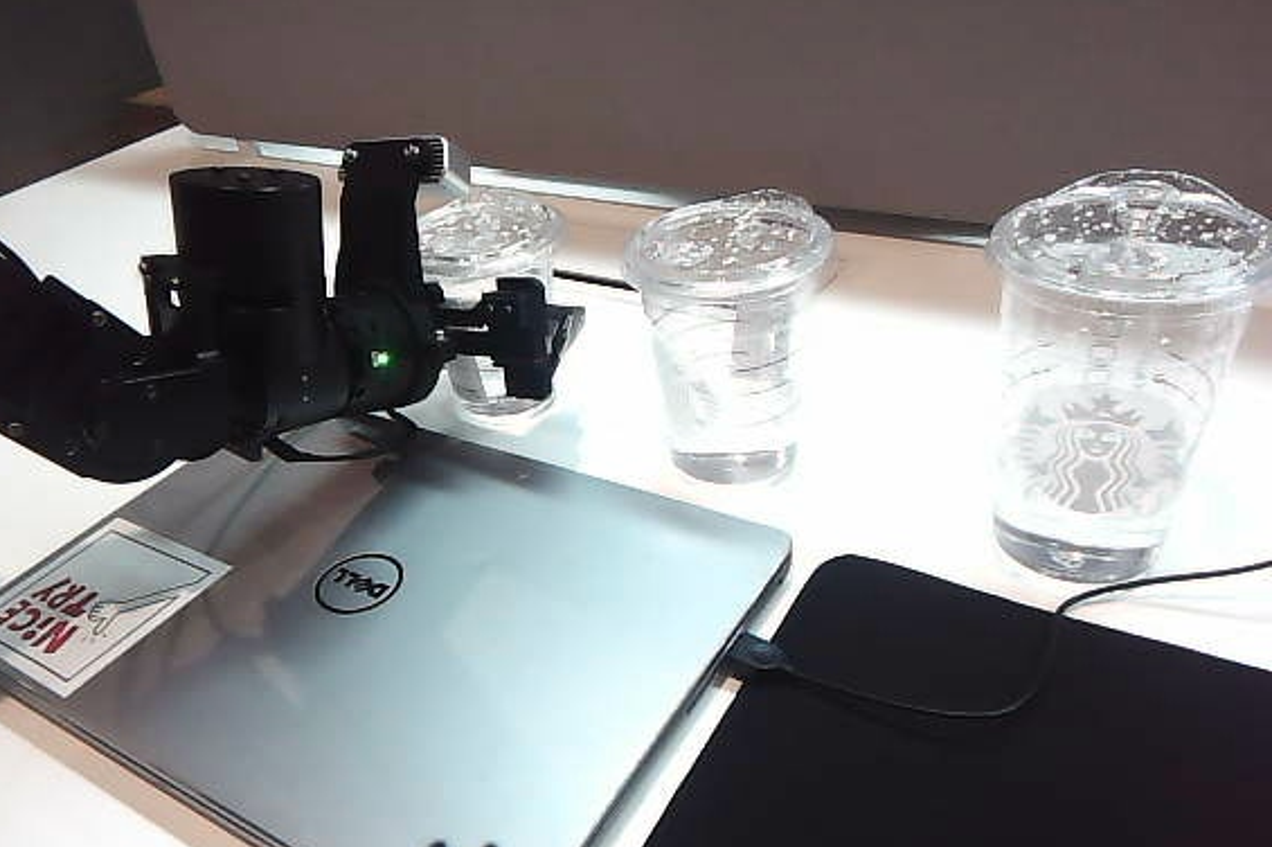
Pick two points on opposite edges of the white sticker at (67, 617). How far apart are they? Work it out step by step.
Physical span ≈ 8.9 cm
Edges: (7, 665), (167, 540)
Apparent span = √((167 − 7)² + (665 − 540)²) = 203 px
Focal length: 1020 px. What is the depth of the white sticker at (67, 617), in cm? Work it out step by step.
Distance from the camera = focal length × physical span ÷ apparent span = 1020 × 8.9 ÷ 203 = 44.7 cm
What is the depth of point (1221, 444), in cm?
50.1
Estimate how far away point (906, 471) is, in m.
0.513
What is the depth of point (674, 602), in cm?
42.7
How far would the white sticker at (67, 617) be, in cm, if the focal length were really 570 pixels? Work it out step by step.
Distance from the camera = focal length × physical span ÷ apparent span = 570 × 8.9 ÷ 203 = 25.0 cm
